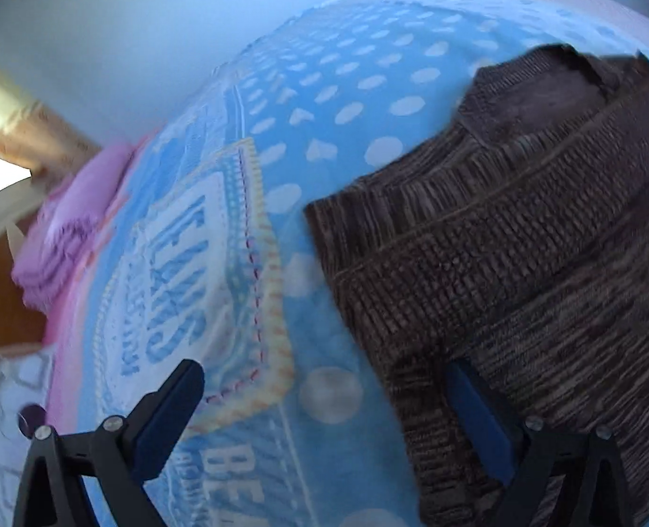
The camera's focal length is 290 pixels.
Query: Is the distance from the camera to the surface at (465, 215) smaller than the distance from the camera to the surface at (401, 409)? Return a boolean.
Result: False
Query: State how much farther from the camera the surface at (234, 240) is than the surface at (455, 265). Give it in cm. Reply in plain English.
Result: Something like 10.0 centimeters.
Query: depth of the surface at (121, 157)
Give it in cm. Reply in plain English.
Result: 81.2 centimeters or so.
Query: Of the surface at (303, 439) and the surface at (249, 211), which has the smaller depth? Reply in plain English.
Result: The surface at (303, 439), I think.
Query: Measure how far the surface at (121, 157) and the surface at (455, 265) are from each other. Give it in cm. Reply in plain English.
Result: Somewhere around 112.5 centimeters.
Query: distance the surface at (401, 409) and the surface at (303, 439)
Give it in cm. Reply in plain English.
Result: They're about 5.4 centimeters apart.
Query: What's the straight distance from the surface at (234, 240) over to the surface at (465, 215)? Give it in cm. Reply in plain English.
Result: The distance is about 16.7 centimeters.
